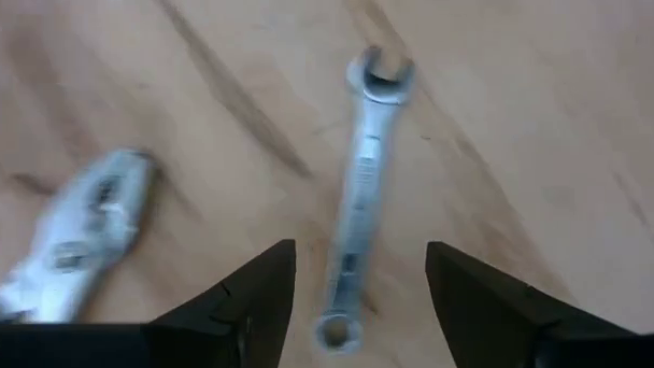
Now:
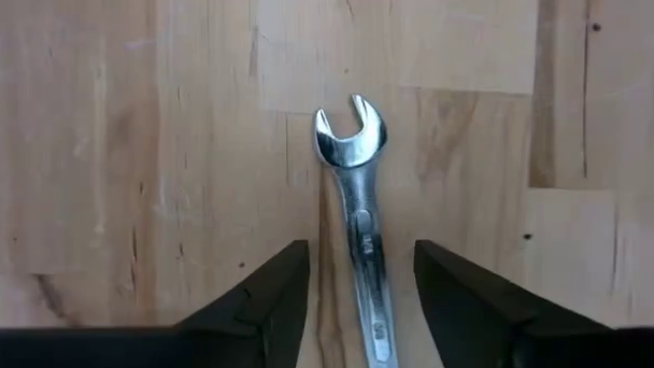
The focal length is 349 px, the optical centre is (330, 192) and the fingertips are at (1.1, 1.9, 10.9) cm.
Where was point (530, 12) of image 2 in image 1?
out of view
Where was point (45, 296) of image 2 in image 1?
[31, 188]
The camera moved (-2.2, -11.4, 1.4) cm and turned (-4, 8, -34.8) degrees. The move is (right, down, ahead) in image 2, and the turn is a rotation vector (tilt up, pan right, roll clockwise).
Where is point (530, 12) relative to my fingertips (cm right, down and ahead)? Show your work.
Match in image 1: out of view, so can't triangulate
Depth by eye ≈ 11.2 cm
Right of the camera = (x - centre x) × depth / focal length = (530 - 330) × 11.2 / 349 = 6.4 cm
Down from the camera = (y - centre y) × depth / focal length = (12 - 192) × 11.2 / 349 = -5.8 cm
Offset = (right, down, depth) - fingertips = (6.4, -5.8, 11.2) - (1.1, 1.9, 10.9) = (5.3, -7.7, 0.3) cm
Is that point where the fingertips would close? no
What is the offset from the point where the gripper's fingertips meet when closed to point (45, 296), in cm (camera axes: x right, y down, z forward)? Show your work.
Match in image 1: (31, 188)
Lens distortion: small
Without the rotation = (31, 188) rotated by (4, -8, 34.8) degrees = (5, -51)
Disparity in y = -51 - 296 = -347 px
Pixels from centre = -51 - 192 = -243 px
Depth = (focal length × move down - pixels from centre × move ahead) / disparity = (349 × (-11.4) - (-243) × 1.4) / (-347) = (-3978.6 - (-340.2)) / (-347) = -3638.4 / (-347) = 10.5 cm
Right of the camera = (x - centre x) × depth / focal length = (45 - 330) × 10.5 / 349 = -8.6 cm
Down from the camera = (y - centre y) × depth / focal length = (296 - 192) × 10.5 / 349 = 3.1 cm
Offset = (right, down, depth) - fingertips = (-8.6, 3.1, 10.5) - (1.1, 1.9, 10.9) = (-9.7, 1.2, -0.4) cm
Is that point where the fingertips would close? no
